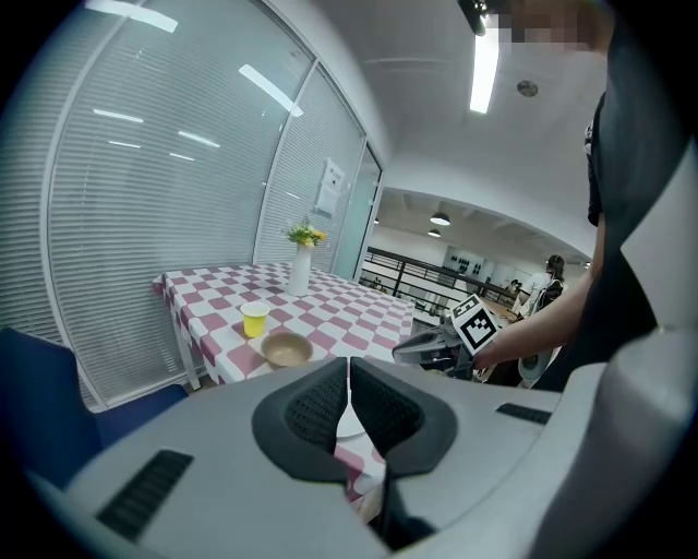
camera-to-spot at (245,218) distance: 0.881 meters
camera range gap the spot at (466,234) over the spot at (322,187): 2.752 meters
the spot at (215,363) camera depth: 0.296 meters
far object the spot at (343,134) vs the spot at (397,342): The spot at (343,134)
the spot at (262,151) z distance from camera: 0.790 meters
